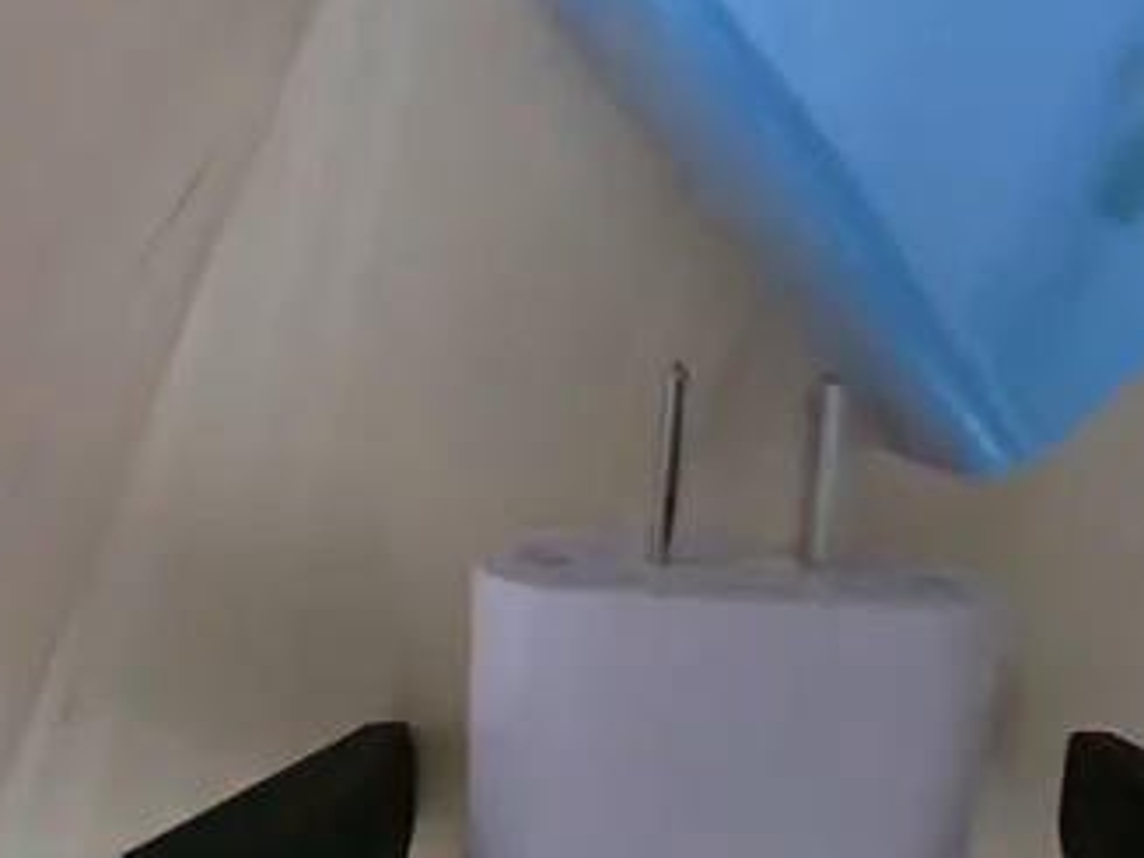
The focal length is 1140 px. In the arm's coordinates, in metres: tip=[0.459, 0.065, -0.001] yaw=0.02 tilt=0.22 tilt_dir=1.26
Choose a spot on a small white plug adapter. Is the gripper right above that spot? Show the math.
Small white plug adapter: pixel (718, 828)
Where the gripper would land: (730, 777)
Error right in the image ≈ -0.004 m
Error up in the image ≈ 0.002 m
Image right, in the arm's axes = (cos(yaw), sin(yaw)) = (cos(0.02), sin(0.02)) = (1.000, 0.020)
Image up, in the arm's axes = (-sin(yaw), cos(yaw)) = (-0.020, 1.000)
Move = error right × image right + error up × image up = -0.004 × (1.000, 0.020) + 0.002 × (-0.020, 1.000) = (-0.004, 0.002) m
New position = tip + move = (0.459, 0.065) + (-0.004, 0.002) = (0.455, 0.067) m
Length of the move = √((-0.004)² + 0.002²) = 0.004 m
Lined up (within 0.02 m)? 0.004 < 0.02, so yes
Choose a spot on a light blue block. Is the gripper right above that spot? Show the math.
Light blue block: pixel (1002, 148)
Where the gripper would land: (730, 777)
Error right in the image ≈ 0.014 m
Error up in the image ≈ 0.053 m
Image right, in the arm's axes = (cos(yaw), sin(yaw)) = (cos(0.02), sin(0.02)) = (1.000, 0.020)
Image up, in the arm's axes = (-sin(yaw), cos(yaw)) = (-0.020, 1.000)
Move = error right × image right + error up × image up = 0.014 × (1.000, 0.020) + 0.053 × (-0.020, 1.000) = (0.013, 0.053) m
New position = tip + move = (0.459, 0.065) + (0.013, 0.053) = (0.472, 0.118) m
Length of the move = √(0.013² + 0.053²) = 0.055 m
Lined up (within 0.02 m)? 0.055 ≥ 0.02, so no
